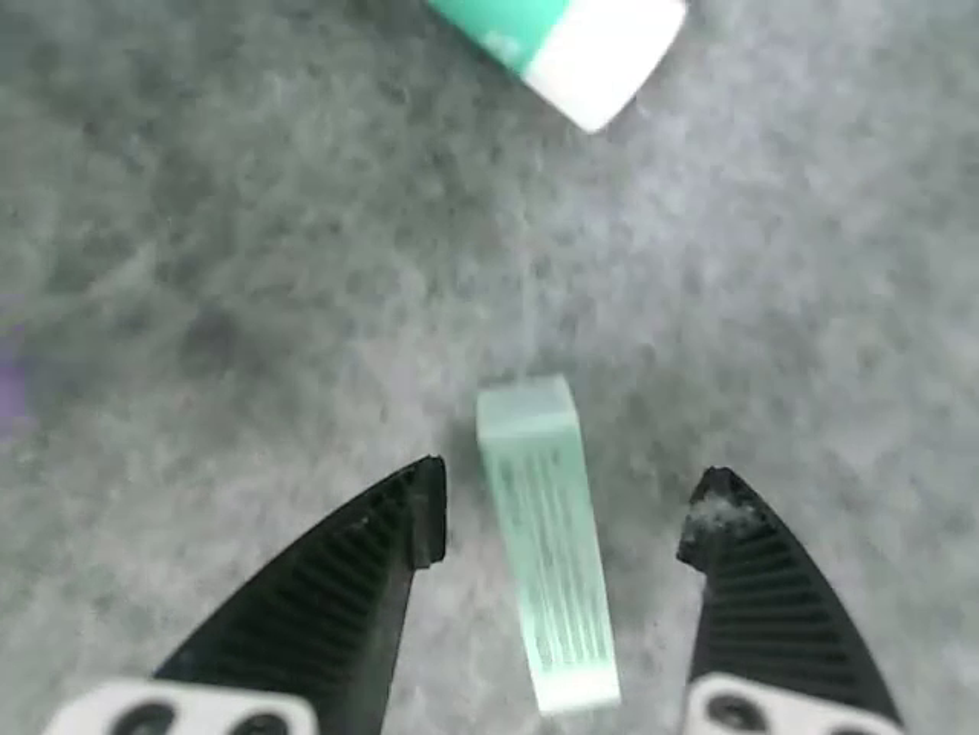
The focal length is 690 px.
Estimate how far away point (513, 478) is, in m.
0.11
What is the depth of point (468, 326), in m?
0.12
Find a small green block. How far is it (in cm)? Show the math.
Position in the image: (549, 614)
Edge pixels: (507, 552), (597, 537)
Size in pixels = √((597 - 507)² + (552 - 537)²) = 91 px
Real size ≈ 1.6 cm
Distance from the camera = focal length × real size / size in pixels = 690 × 1.6 / 91 = 12.1 cm
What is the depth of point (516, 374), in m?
0.12
